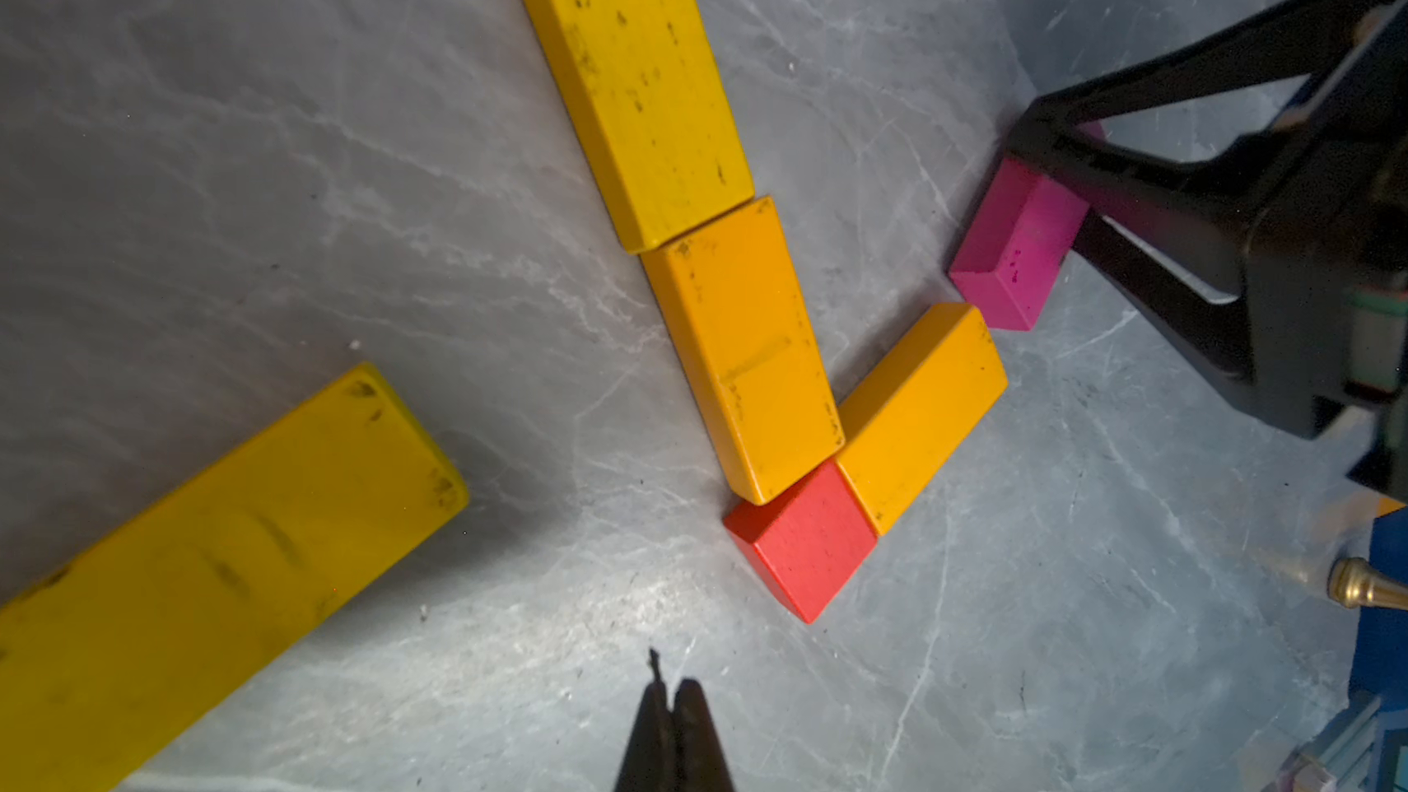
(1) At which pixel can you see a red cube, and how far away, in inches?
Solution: (802, 539), 5.5 inches
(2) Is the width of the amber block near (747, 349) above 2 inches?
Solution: no
